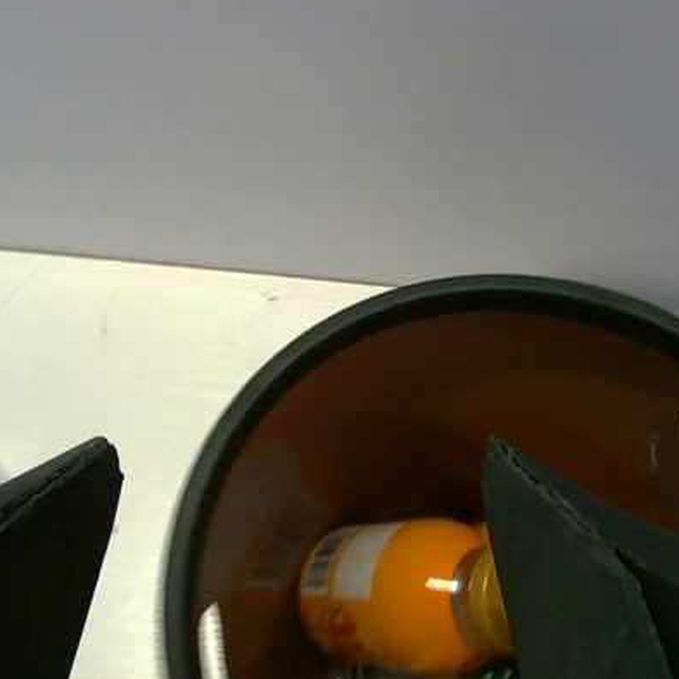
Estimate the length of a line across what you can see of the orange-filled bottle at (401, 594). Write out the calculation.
Actual size ≈ 5.6 cm
Endpoints: (394, 522), (410, 672)
Apparent size = √((410 - 394)² + (672 - 522)²) = 151 px
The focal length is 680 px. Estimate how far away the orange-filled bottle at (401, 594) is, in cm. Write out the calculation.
Depth = focal length × actual size / apparent size = 680 × 5.6 / 151 = 25.2 cm
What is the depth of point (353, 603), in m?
0.265
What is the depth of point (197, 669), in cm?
17.9
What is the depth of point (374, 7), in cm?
32.9
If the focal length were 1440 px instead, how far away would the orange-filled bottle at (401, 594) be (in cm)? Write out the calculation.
Depth = focal length × actual size / apparent size = 1440 × 5.6 / 151 = 53.4 cm
